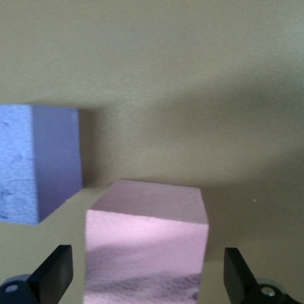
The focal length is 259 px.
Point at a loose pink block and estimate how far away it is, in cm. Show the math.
Location: (146, 240)
Opposite edges: (85, 245), (203, 258)
Span in pixels = √((203 − 85)² + (258 − 245)²) = 119 px
Physical span ≈ 5.9 cm
Depth = focal length × physical span / span in pixels = 259 × 5.9 / 119 = 12.8 cm
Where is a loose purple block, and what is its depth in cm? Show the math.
Location: (9, 161)
Opposite edges: (15, 104), (15, 222)
Span in pixels = 222 − 104 = 118 px
Physical span ≈ 5.9 cm
Depth = focal length × physical span / span in pixels = 259 × 5.9 / 118 = 13.0 cm
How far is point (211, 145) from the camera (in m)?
0.177
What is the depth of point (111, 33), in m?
0.169
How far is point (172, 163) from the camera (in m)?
0.182
